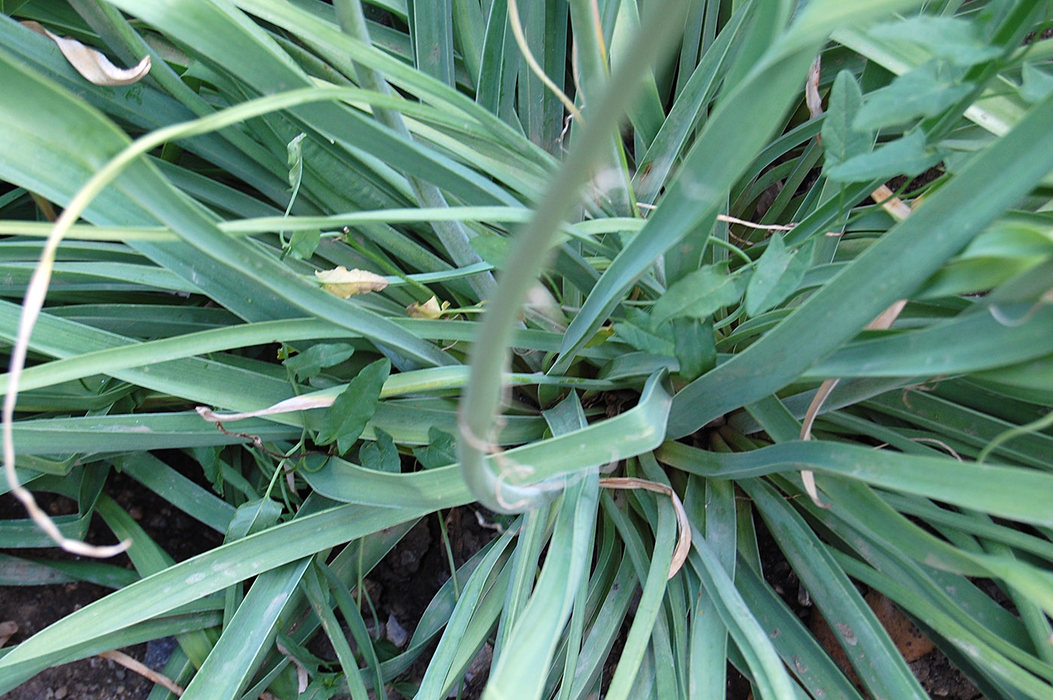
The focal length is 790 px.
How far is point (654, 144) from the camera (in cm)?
36.8
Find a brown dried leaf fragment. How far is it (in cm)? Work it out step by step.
Location: (92, 60)
Opposite edges: (22, 24), (138, 81)
Size in pixels = √((138 − 22)² + (81 − 24)²) = 129 px
Physical size ≈ 6.0 cm
Depth = focal length × physical size / size in pixels = 790 × 6.0 / 129 = 36.7 cm
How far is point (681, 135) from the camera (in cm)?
36.2
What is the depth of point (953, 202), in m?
0.228
